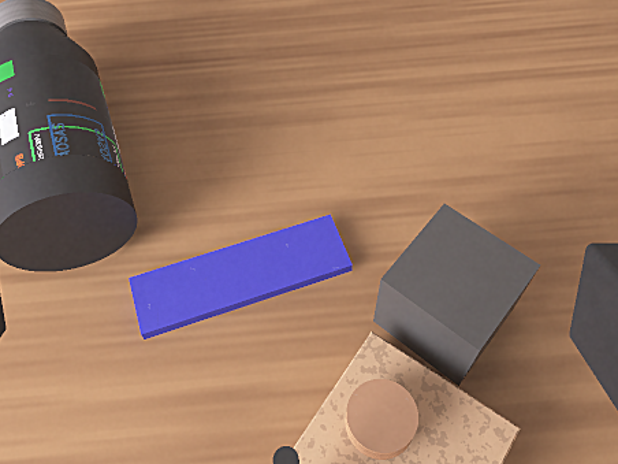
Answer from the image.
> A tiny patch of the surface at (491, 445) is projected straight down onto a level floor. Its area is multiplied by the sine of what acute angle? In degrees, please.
90
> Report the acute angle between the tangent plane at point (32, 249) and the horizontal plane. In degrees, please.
90
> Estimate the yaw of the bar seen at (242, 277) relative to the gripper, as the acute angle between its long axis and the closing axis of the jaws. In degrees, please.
19
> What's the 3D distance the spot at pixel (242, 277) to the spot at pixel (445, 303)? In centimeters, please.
7.1
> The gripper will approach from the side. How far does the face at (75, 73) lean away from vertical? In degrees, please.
43
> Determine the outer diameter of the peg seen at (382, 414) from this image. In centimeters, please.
1.9
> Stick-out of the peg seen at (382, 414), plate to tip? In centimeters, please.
0.9
